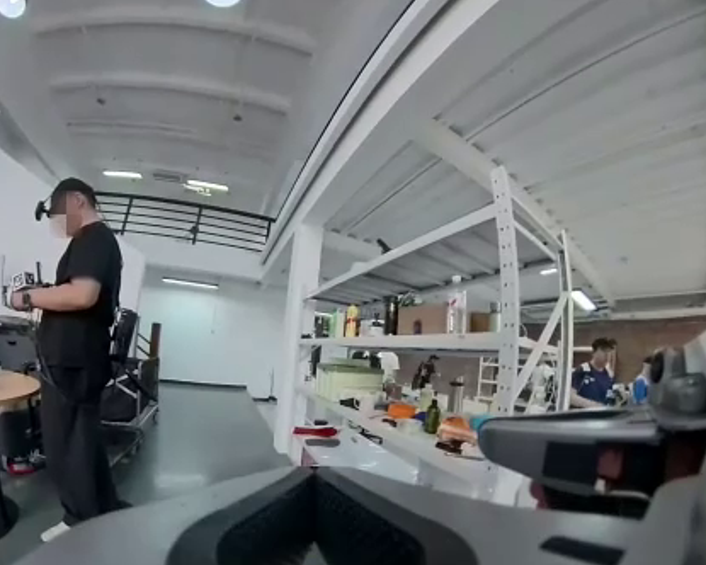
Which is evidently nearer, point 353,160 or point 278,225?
point 353,160

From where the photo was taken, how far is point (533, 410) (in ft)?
3.06

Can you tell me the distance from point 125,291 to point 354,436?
2.88 m

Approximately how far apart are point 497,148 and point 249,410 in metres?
4.04

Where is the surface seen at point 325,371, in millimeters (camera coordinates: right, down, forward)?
(-171, 585, 1609)

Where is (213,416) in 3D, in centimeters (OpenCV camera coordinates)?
(-178.7, 168.3, 269.0)

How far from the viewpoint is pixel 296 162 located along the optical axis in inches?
194.69

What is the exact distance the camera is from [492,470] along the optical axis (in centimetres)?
57.8

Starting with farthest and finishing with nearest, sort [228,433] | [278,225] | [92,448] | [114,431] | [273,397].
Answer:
[273,397] → [278,225] → [228,433] → [114,431] → [92,448]

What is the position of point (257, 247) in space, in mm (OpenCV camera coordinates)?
(-1733, -691, 4608)

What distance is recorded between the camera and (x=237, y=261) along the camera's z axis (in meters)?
4.20

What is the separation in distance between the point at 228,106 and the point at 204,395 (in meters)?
5.35

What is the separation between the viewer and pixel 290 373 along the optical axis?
7.158 ft

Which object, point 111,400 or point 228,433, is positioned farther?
point 228,433

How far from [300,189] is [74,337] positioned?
7.192 feet

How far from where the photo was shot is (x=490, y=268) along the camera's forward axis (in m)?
1.33

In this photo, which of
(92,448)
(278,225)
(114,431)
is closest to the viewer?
(92,448)

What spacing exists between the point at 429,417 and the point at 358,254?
8.123 feet

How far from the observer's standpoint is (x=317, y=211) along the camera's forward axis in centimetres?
233.3

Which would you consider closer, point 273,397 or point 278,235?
point 278,235

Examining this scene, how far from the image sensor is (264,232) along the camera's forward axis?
15.601ft

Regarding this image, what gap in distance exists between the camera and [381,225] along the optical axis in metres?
2.97

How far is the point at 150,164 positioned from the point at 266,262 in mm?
4513
